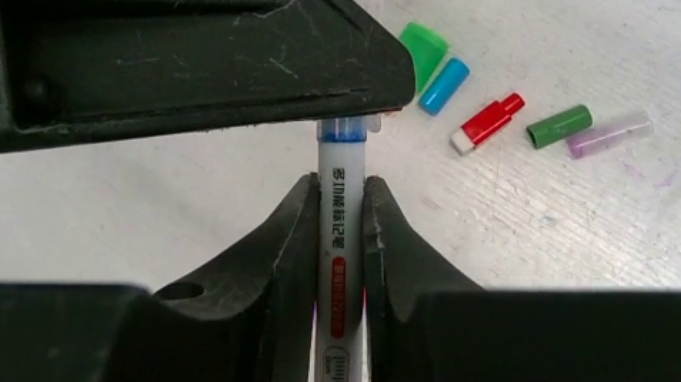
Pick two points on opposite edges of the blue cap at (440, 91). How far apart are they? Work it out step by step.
Physical size ≈ 3.3 cm
Edges: (425, 111), (463, 61)
Size in pixels = √((463 − 425)² + (111 − 61)²) = 63 px
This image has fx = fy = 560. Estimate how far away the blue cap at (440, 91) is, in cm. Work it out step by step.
Distance from the camera = focal length × physical size / size in pixels = 560 × 3.3 / 63 = 29.3 cm
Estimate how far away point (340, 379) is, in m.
0.12
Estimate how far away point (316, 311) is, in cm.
12.6
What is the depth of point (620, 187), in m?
0.28
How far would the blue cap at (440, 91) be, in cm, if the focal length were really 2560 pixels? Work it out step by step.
Distance from the camera = focal length × physical size / size in pixels = 2560 × 3.3 / 63 = 134.1 cm
